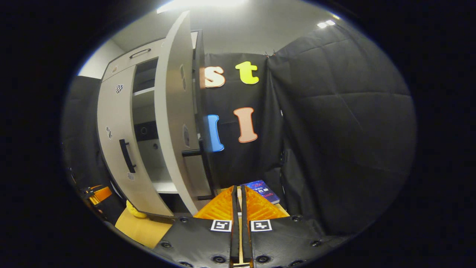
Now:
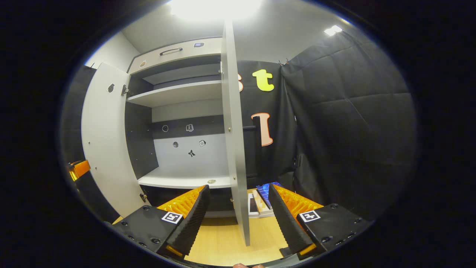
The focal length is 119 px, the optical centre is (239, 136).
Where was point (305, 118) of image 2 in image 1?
[292, 113]
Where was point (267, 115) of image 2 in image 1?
[250, 110]
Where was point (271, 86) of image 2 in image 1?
[256, 79]
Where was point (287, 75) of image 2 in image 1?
[273, 67]
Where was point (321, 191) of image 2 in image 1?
[309, 188]
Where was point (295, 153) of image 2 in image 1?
[281, 149]
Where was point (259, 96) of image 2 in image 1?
[242, 90]
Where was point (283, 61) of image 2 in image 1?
[270, 53]
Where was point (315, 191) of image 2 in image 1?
[304, 187]
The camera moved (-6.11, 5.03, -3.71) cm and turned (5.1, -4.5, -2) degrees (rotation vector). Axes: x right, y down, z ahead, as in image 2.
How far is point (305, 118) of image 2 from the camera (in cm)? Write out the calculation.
In image 1: (292, 113)
Lens distortion: too large to triangulate
Estimated depth ≈ 81.2 cm
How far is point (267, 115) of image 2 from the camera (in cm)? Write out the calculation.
In image 1: (250, 110)
Lens distortion: small
With the camera's turn undone = (250, 110) rotated by (-5.1, 4.5, 2) degrees = (260, 121)
Shift in x = 260 - 267 = -7 px, too small to triangulate
Estimated depth ≈ 97.3 cm
